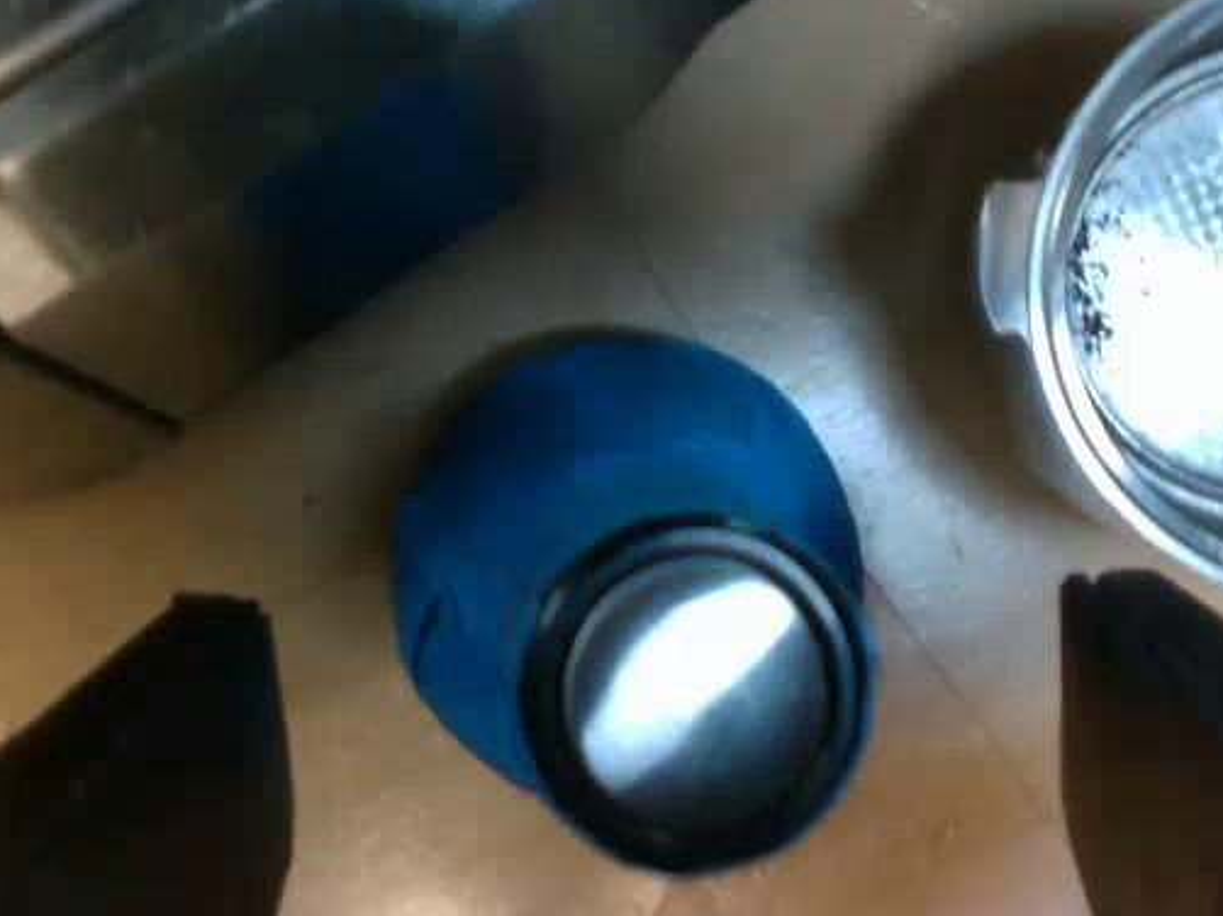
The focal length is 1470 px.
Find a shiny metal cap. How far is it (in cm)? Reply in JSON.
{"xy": [693, 702], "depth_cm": 9.9}
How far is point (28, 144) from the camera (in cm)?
10.8
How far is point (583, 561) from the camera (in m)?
0.101
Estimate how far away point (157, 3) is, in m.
0.108
